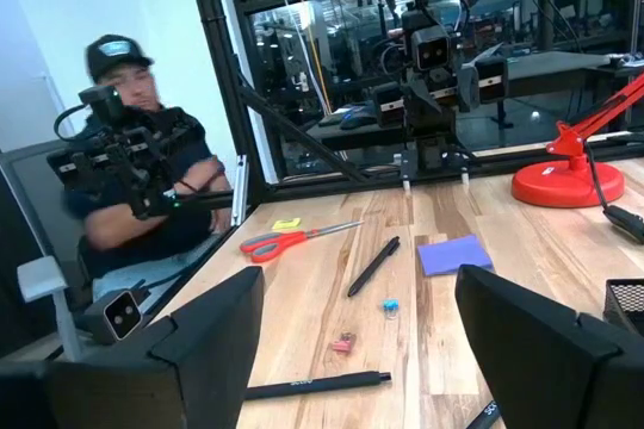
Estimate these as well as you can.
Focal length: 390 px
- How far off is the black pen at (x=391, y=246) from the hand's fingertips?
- 41.9 centimeters, roughly.
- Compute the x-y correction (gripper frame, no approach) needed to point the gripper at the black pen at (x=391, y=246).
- It's 7.1 centimeters right and 16.5 centimeters down in the gripper's frame.
